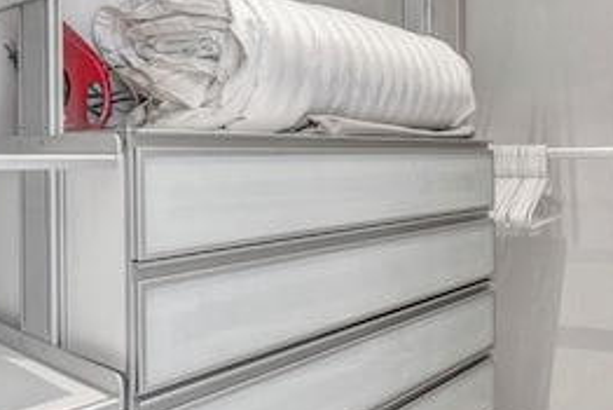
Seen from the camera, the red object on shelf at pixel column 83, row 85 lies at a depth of 111.5 cm.
